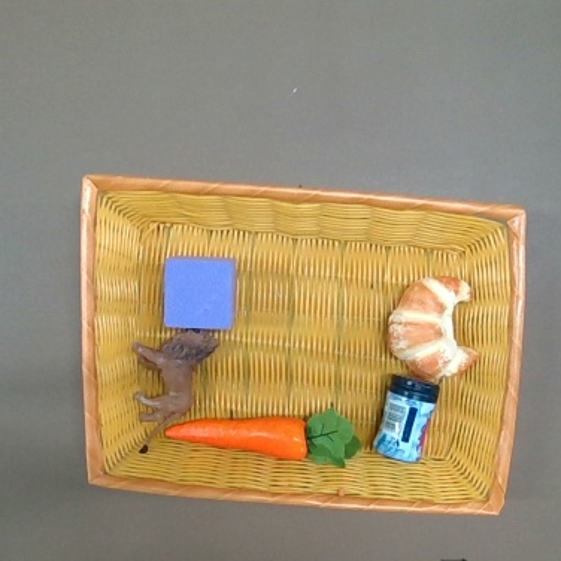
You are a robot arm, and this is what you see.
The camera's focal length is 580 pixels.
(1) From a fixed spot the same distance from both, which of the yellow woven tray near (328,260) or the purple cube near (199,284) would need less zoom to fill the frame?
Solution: The yellow woven tray.
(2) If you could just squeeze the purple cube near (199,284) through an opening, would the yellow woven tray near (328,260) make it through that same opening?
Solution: No.
